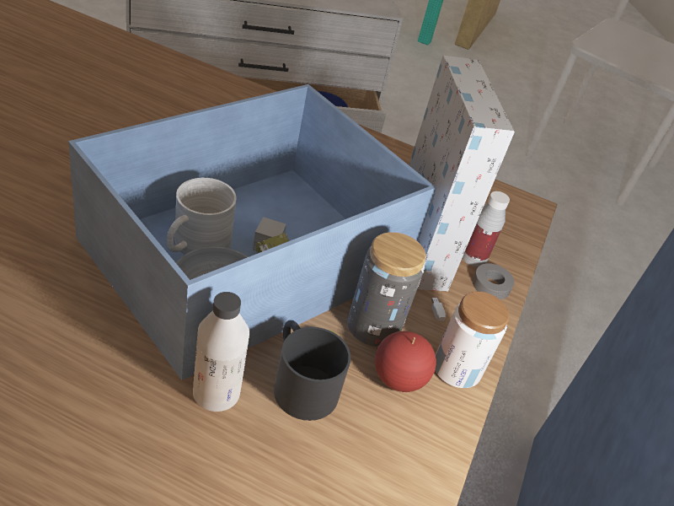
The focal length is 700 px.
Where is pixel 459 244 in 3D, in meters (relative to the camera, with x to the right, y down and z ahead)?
(0.179, -0.013, 1.028)

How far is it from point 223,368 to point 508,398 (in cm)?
118.0

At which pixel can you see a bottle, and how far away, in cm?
[486,229], 110.1 cm

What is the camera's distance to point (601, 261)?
7.573 ft

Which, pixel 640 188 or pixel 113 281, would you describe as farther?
pixel 640 188

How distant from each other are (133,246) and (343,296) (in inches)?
12.29

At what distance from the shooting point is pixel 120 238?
2.914 feet

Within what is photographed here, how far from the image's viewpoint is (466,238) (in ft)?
3.350

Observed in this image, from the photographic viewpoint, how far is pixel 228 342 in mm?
782

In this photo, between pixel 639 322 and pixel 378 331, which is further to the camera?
pixel 639 322

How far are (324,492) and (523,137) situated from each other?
226.6 centimetres

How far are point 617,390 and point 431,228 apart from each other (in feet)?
1.483

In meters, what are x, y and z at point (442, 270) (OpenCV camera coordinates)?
(0.159, 0.026, 1.062)

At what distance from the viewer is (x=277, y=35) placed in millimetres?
1980

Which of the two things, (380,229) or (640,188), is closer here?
(380,229)

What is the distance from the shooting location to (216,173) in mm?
1129

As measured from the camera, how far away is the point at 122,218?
858 millimetres

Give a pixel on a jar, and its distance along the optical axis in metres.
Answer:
[386, 287], 0.901 metres

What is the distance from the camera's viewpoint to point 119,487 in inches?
30.17
